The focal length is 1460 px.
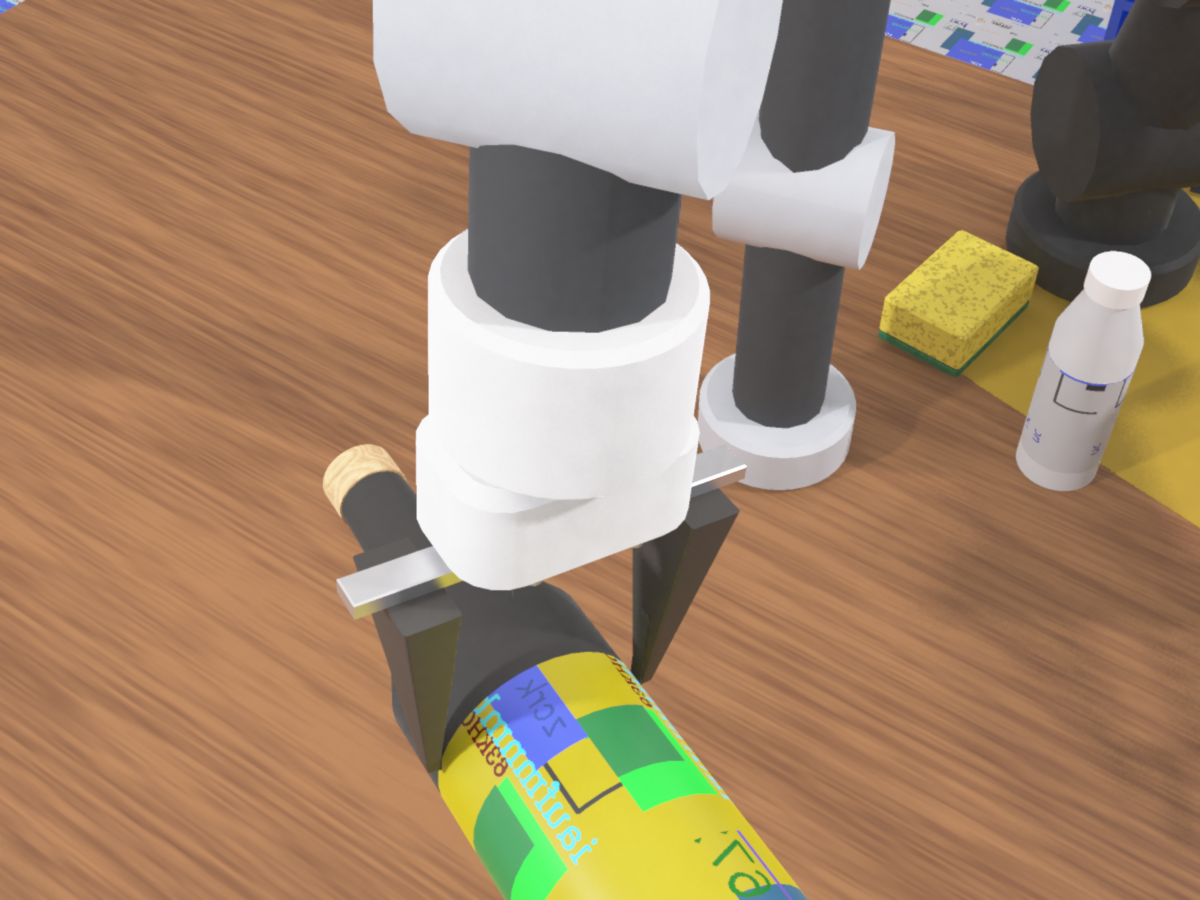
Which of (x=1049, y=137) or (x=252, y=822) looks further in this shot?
(x=1049, y=137)

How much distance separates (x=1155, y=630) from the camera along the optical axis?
76.9cm

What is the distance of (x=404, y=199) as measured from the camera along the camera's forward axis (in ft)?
3.35

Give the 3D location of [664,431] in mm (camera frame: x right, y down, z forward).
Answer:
(17, -5, 379)

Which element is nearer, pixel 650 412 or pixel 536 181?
pixel 536 181

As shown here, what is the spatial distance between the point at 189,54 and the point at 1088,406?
745 millimetres

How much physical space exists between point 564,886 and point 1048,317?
0.62 meters

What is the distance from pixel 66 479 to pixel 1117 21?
6.250 feet

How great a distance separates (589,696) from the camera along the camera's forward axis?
464 mm

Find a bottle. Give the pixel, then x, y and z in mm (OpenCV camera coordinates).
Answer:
[1085, 375], at (256, -39, 770)

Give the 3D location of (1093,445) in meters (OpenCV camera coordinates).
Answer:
(0.273, -0.002, 0.808)

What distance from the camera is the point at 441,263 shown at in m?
0.38

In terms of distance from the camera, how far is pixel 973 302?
0.89 m

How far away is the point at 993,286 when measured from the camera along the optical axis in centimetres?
90.3

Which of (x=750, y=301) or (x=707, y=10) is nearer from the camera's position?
(x=707, y=10)

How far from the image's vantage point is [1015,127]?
107.7 cm

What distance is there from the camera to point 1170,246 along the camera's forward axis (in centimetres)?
92.8

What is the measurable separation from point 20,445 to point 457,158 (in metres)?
0.37
